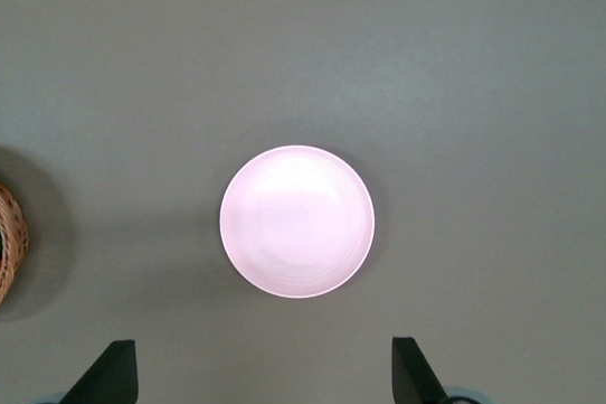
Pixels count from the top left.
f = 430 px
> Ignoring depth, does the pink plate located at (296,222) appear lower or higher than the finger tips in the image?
Higher
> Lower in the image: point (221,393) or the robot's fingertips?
Point (221,393)
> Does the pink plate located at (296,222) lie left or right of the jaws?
Right
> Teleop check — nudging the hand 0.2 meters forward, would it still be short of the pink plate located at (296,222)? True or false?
True
